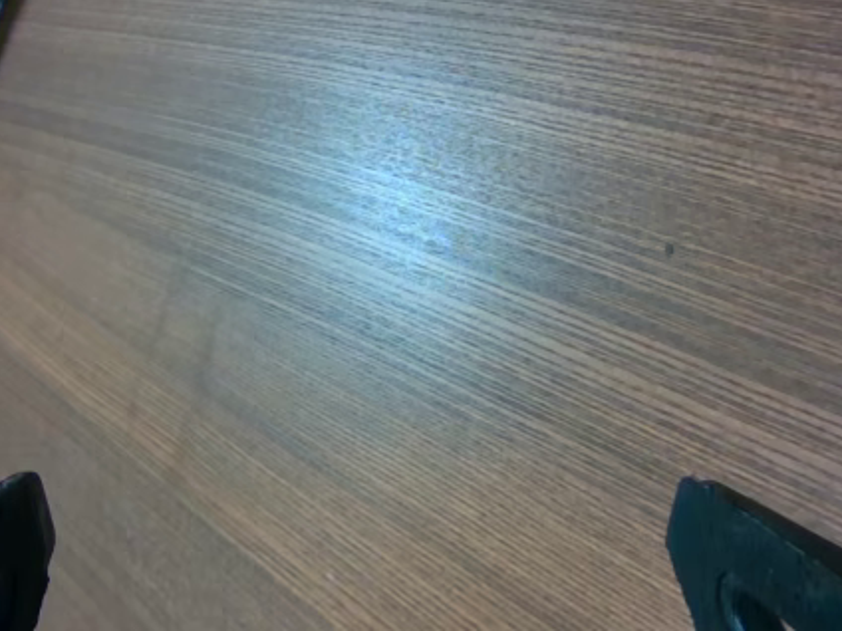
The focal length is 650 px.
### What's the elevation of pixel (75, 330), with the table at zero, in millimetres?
0 mm.

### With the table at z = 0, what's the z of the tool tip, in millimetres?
138 mm.

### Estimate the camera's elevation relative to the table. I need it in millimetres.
221 mm.

